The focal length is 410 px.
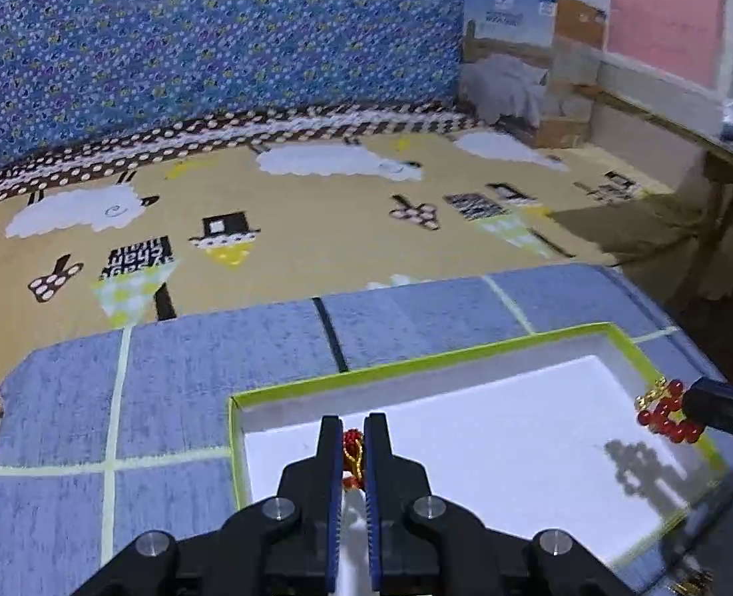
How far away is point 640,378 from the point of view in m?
0.25

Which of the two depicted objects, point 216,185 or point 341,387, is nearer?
point 341,387

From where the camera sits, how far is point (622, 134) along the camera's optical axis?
3.621 feet

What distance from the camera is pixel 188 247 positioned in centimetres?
52.5

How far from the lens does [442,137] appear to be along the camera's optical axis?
43.22 inches

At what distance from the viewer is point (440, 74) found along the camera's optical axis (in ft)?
4.25

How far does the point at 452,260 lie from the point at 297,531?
49.0 centimetres

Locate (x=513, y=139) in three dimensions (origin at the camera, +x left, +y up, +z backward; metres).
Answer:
(-0.459, 0.495, -1.154)

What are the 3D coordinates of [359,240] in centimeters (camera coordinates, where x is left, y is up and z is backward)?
(0.9, 8.0, -56.5)

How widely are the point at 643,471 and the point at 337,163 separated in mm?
796

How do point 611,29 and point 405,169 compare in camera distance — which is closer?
point 405,169

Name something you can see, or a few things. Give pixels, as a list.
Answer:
- red cord bracelet (351, 457)

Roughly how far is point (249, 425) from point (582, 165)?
1180 millimetres

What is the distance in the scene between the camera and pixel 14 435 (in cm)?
18.8

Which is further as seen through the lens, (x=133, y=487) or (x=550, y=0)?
(x=550, y=0)

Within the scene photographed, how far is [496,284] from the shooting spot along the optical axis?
362 mm

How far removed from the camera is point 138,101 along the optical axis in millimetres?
954

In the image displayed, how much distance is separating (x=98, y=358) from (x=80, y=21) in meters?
1.11
